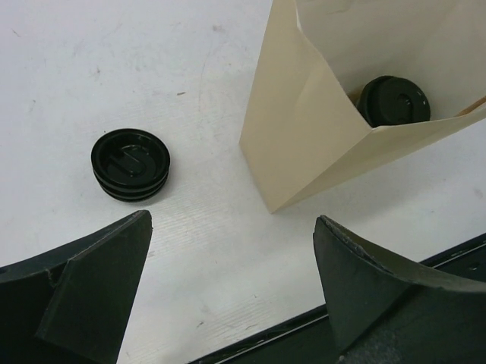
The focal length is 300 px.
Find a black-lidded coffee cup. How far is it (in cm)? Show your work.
Pixel: (393, 100)
Opposite edges: (357, 103), (426, 97)
Size in pixels = sqrt((426 - 357)^2 + (103 - 97)^2) = 69 px
Real size ≈ 8.3 cm
Distance = focal length * real size / size in pixels = 300 * 8.3 / 69 = 36.1 cm
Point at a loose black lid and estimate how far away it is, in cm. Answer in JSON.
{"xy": [130, 163], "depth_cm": 37.3}
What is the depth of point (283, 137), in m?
0.253
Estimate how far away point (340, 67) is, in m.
0.309
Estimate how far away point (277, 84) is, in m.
0.223
